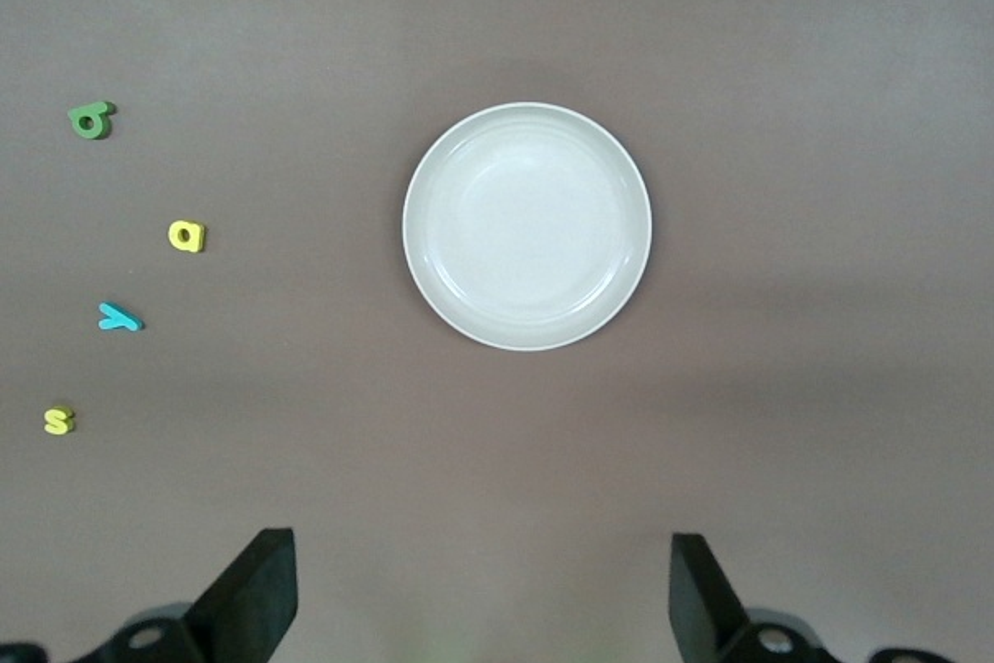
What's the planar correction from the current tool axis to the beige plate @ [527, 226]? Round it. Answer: That's 0.01 m right and 0.09 m up.
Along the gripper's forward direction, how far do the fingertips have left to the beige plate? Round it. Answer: Roughly 0.37 m.
